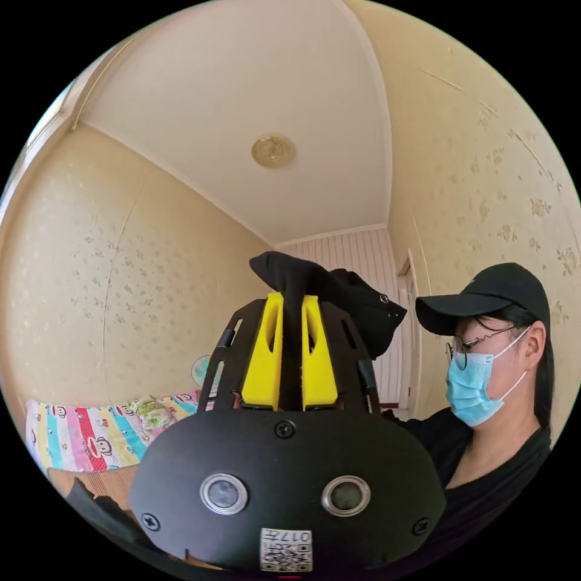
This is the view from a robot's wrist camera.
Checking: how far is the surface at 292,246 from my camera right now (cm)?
That's 342.1 centimetres.
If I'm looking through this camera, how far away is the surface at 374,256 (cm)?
Roughly 278.4 centimetres from the viewpoint.
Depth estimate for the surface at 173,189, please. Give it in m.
About 1.589 metres from the camera.
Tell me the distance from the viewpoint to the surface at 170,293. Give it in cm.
157.0 centimetres from the camera.
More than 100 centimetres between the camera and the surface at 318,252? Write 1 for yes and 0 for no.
1
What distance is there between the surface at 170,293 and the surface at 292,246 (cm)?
Estimated: 247.6 centimetres.
